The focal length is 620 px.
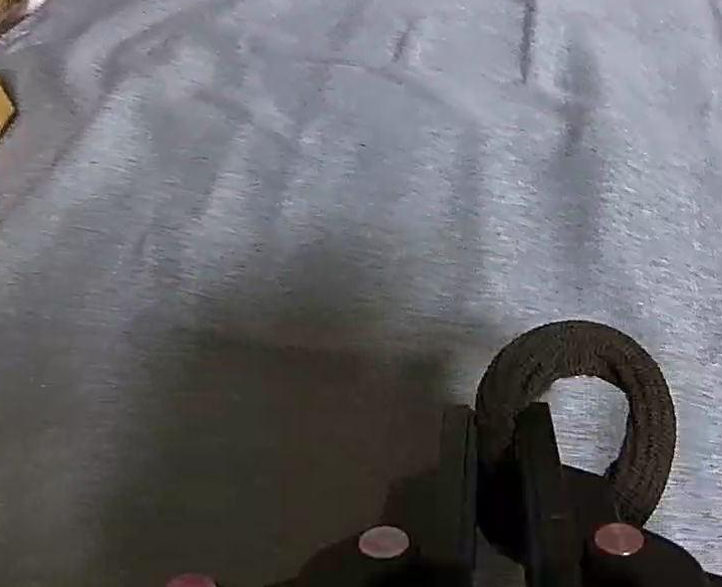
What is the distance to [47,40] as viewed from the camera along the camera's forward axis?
15.21 inches

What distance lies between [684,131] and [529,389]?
17.9cm

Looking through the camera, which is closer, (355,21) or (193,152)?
(193,152)

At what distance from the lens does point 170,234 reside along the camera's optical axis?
0.806 ft

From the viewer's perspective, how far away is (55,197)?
0.261m

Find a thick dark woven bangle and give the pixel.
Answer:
(623,388)

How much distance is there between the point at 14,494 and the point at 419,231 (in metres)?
0.178

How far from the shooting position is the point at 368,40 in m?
0.306

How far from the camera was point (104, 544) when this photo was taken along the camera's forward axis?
0.174 meters

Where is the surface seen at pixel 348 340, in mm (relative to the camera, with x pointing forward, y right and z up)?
(204, -4, -15)

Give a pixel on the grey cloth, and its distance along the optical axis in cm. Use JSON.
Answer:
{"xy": [336, 137], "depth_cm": 26.3}

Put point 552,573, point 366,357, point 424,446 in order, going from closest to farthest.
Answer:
1. point 552,573
2. point 424,446
3. point 366,357

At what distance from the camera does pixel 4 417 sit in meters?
0.205

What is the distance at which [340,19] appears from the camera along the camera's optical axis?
1.062 ft

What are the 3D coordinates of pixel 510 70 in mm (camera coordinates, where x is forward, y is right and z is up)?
(272, 68, 105)

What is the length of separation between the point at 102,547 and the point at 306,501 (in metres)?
0.070

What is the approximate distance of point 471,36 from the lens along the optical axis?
0.964 ft

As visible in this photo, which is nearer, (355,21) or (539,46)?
(539,46)

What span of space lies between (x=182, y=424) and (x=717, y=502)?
0.545 ft
